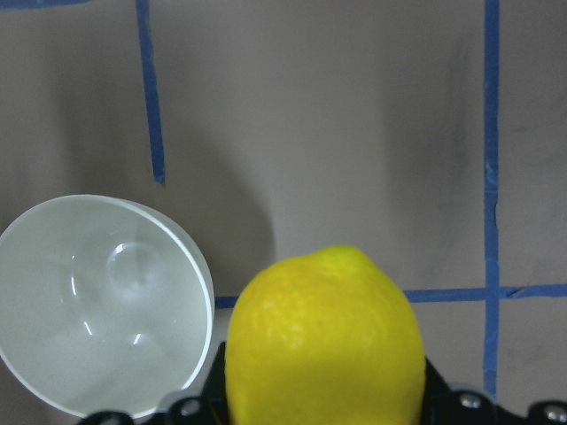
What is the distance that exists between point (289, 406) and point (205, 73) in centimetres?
24.8

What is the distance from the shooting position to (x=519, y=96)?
285mm

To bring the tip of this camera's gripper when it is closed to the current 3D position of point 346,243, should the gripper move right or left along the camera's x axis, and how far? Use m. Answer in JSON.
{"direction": "right", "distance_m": 0.035}

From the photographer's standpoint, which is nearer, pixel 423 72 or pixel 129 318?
pixel 423 72

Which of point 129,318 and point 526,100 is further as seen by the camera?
point 129,318

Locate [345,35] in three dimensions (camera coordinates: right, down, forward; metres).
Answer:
(0.042, -0.124, 0.288)

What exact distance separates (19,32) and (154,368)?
10.66 inches

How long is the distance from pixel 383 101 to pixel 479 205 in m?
0.103

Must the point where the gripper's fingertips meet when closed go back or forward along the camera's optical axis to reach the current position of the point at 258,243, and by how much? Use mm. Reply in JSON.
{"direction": "forward", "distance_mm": 157}

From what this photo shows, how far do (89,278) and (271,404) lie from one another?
253 mm

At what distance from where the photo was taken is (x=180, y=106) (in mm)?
306

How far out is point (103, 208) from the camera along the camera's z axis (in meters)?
0.293

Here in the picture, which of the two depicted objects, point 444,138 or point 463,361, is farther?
point 463,361

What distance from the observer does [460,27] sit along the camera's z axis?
281mm

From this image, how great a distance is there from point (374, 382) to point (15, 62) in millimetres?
342

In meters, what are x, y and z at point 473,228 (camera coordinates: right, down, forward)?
(0.138, 0.012, 0.302)

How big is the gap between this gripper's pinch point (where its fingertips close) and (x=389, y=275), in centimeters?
16.7

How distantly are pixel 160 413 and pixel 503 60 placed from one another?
0.974ft

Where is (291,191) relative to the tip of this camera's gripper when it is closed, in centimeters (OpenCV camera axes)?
(-0.7, -7.3, 14.8)

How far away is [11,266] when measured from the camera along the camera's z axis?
273 mm

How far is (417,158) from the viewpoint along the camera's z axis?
297 millimetres

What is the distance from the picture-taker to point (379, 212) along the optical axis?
305 mm

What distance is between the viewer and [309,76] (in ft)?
0.966

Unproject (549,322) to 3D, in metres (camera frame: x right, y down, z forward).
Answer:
(0.198, 0.083, 0.307)

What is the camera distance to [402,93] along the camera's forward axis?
0.291 metres
